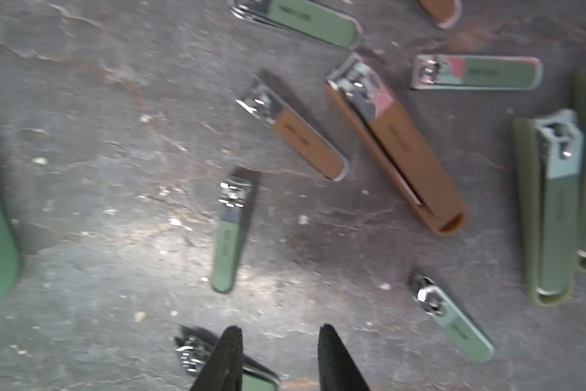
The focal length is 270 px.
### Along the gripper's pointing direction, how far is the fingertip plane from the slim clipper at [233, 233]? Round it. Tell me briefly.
About 5 cm, forward only.

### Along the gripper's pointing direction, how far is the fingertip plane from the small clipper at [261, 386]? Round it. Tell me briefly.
About 3 cm, forward only.

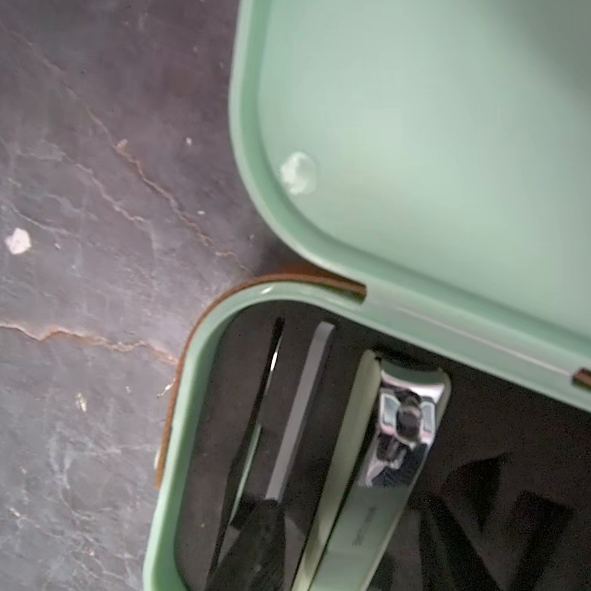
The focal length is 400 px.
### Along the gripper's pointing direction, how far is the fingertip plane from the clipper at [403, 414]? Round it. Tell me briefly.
About 1 cm, forward only.

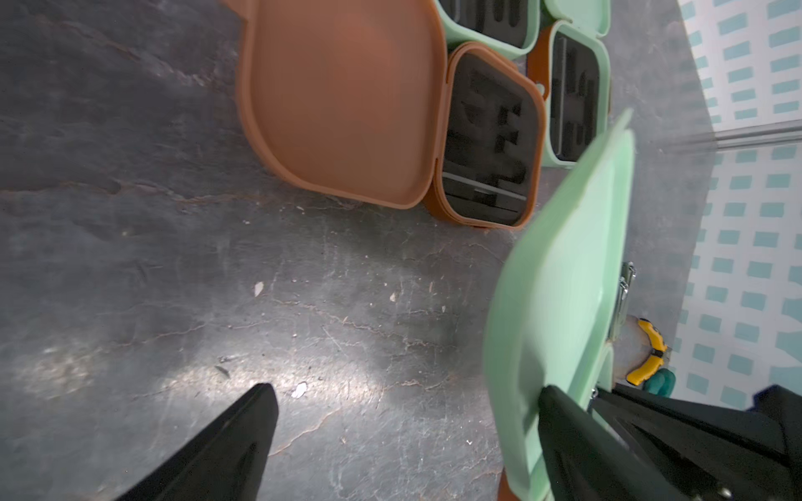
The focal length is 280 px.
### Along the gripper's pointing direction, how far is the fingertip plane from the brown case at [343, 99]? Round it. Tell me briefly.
About 7 cm, forward only.

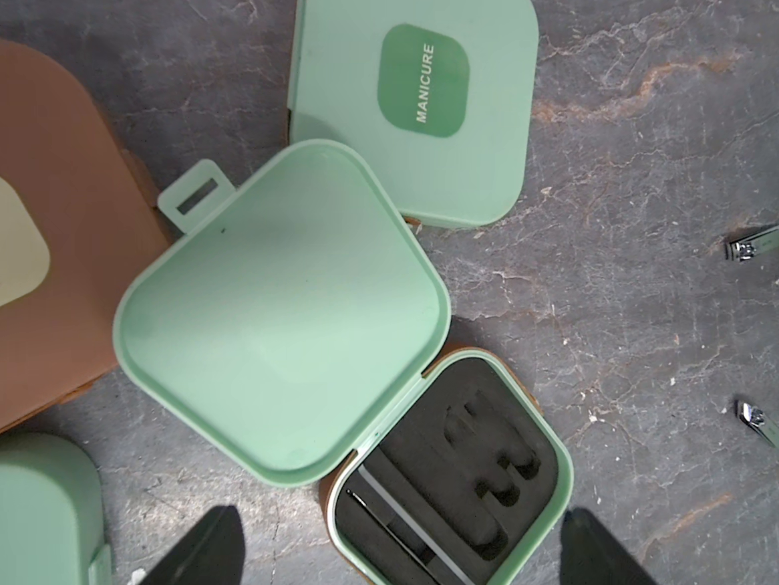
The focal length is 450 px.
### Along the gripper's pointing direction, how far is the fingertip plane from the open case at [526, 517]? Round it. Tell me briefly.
About 10 cm, forward only.

